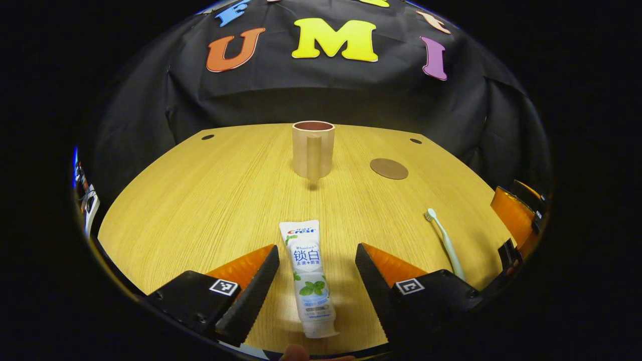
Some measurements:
<question>Work out which of the wooden desktop at pixel column 200, row 200 and the point at column 394, row 175 is closer to the camera. Write 'NOT_FOUND' for anything that's not in the picture.</question>
<answer>the wooden desktop at pixel column 200, row 200</answer>
<question>Give a pixel on the coaster, and its distance along the optical axis in millimetres. Write 'NOT_FOUND' for anything that's not in the picture.</question>
<answer>column 388, row 168, 343 millimetres</answer>
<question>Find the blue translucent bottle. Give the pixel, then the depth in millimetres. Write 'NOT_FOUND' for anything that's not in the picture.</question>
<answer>NOT_FOUND</answer>
